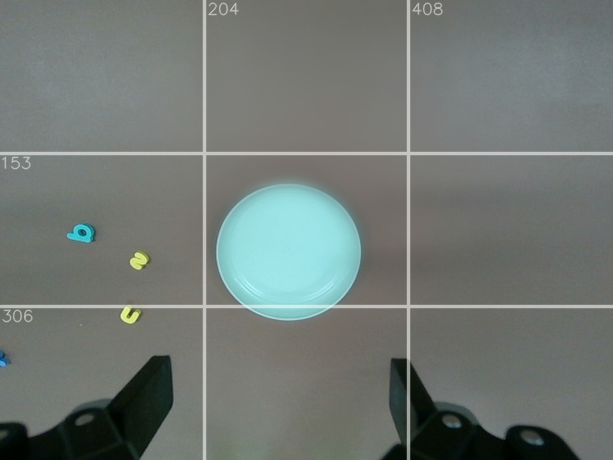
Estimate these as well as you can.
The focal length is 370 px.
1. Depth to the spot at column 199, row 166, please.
Approx. 49.6 centimetres
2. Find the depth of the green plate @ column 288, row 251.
Approx. 53.0 centimetres
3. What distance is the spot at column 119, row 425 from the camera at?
Approx. 11.2 centimetres
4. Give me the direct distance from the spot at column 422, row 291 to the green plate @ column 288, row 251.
Approx. 21.1 centimetres
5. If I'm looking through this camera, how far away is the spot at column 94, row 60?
Approx. 45.6 centimetres
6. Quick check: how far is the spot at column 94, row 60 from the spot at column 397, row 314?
Approx. 53.7 centimetres
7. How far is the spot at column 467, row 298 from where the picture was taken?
Approx. 56.1 centimetres
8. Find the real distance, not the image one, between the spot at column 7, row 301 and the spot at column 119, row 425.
Approx. 57.6 centimetres
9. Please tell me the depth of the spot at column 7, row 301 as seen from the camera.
Approx. 53.8 centimetres
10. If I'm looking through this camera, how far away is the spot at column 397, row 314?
Approx. 56.5 centimetres
